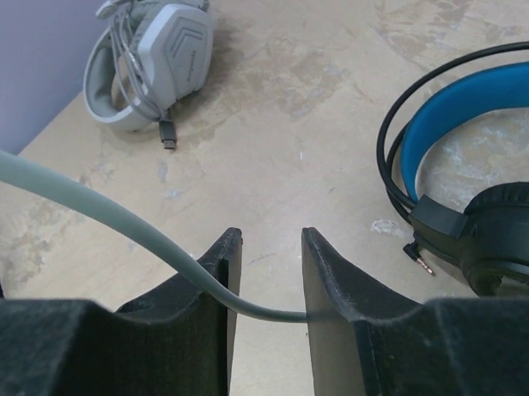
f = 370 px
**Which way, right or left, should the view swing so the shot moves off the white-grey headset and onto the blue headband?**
right

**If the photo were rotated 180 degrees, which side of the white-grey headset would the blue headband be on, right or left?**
left

